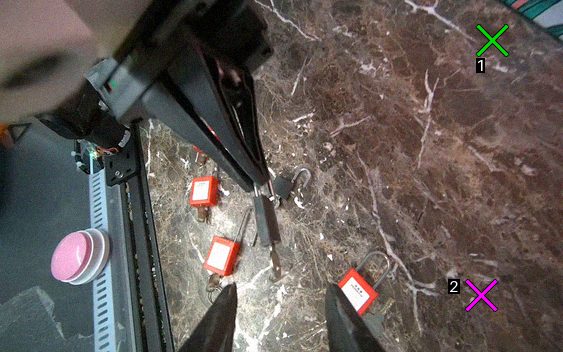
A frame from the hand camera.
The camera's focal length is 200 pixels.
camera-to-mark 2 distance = 23.1cm
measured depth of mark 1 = 32.5cm
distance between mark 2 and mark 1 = 37.1cm
